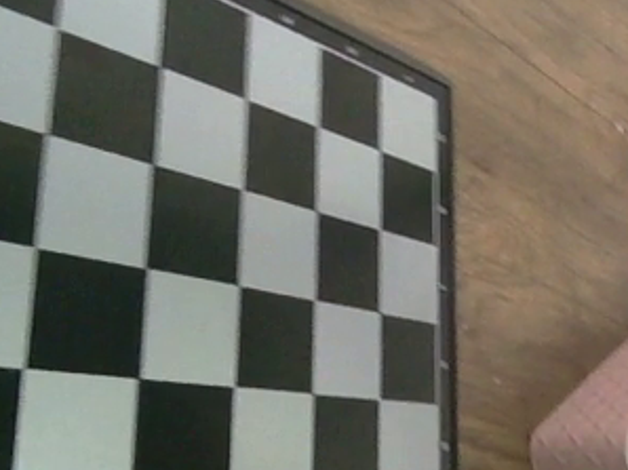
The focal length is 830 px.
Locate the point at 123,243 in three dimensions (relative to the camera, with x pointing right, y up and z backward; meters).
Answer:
(-0.053, -0.003, -0.239)

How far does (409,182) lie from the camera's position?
327 mm

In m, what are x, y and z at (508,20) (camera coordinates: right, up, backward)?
(0.103, 0.113, -0.433)

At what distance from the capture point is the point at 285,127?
289mm

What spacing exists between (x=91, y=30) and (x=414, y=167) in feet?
0.45

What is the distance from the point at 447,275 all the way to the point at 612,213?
0.18 metres

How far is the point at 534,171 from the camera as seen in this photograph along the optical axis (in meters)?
0.42

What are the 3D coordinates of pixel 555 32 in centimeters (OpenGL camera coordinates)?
(13.7, 11.4, -46.4)

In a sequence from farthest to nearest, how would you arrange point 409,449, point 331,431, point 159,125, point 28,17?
point 409,449
point 331,431
point 159,125
point 28,17

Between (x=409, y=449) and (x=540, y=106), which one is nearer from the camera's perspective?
(x=409, y=449)

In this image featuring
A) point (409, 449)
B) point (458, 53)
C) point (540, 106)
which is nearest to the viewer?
point (409, 449)

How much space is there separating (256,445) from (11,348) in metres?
0.08

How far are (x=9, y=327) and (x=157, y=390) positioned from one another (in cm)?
4.5

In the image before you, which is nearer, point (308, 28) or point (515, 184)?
point (308, 28)

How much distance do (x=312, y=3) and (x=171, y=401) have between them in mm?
174

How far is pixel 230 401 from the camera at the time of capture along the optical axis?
25.2 cm

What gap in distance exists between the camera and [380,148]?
1.052ft

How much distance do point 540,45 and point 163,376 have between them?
306 mm

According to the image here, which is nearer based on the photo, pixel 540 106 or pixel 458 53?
pixel 458 53

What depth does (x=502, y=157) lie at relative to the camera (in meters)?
0.41

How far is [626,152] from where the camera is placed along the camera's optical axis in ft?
1.63

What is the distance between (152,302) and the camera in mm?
242

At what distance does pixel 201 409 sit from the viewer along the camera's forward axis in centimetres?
24.5
